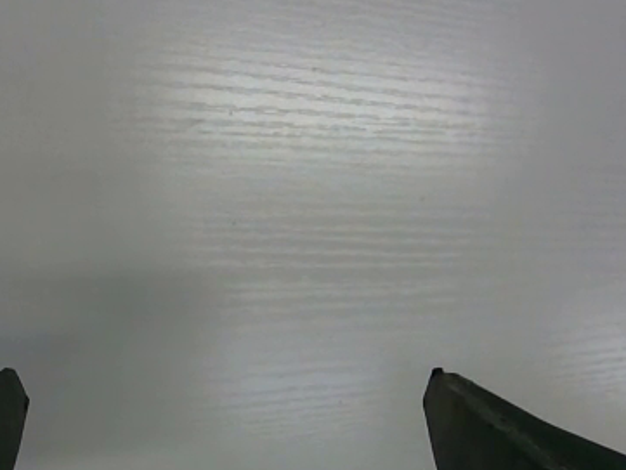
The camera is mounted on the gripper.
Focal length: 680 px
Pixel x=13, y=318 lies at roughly 20.6 cm from the camera.
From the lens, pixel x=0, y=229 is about 20.0 cm away.
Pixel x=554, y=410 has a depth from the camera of 29.3 cm.
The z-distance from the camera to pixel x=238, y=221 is 22.7 cm.
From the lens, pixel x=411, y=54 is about 23.9 cm away.
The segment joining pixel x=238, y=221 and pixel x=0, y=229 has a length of 7.5 cm.
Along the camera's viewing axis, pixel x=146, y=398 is 22.6 cm out.
